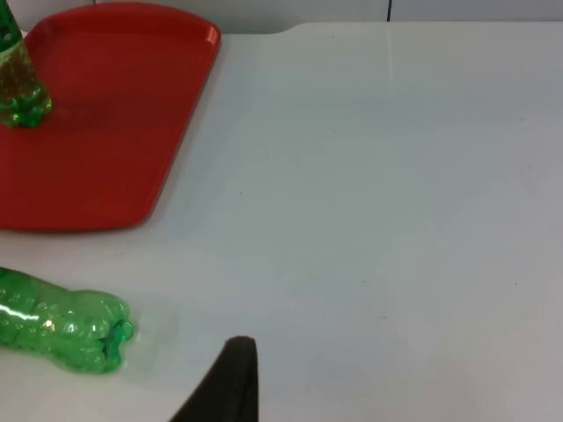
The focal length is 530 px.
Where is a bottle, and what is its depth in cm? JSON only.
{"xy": [76, 329], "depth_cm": 39.0}
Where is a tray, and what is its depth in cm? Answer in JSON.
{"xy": [124, 68], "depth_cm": 67.2}
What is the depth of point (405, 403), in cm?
39.0
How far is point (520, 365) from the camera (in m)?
0.405
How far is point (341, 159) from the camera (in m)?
0.556
